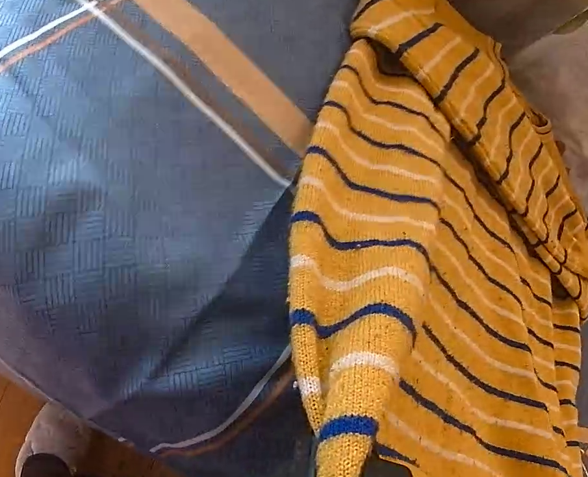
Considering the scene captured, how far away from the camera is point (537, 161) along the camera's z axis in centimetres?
32.1

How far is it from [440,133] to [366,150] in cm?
7.2

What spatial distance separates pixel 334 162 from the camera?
0.182m

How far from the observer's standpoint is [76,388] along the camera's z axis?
5.12 inches

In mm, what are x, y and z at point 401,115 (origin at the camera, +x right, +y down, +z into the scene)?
(62, -77, 230)

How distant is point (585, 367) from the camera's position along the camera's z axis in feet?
1.307

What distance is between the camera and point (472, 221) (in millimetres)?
258

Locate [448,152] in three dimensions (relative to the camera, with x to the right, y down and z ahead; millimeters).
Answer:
(104, -64, 260)

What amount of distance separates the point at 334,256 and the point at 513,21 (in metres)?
0.496

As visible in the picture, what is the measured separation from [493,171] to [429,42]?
109 mm

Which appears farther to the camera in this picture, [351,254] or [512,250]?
[512,250]

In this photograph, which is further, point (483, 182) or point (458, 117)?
point (483, 182)

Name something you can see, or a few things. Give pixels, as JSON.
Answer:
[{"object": "bed", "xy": [77, 149]}]

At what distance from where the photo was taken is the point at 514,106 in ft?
1.041

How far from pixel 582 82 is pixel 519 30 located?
109 mm

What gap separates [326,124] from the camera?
0.180 m

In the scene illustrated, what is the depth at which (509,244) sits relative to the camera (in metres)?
0.286

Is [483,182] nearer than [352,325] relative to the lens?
No
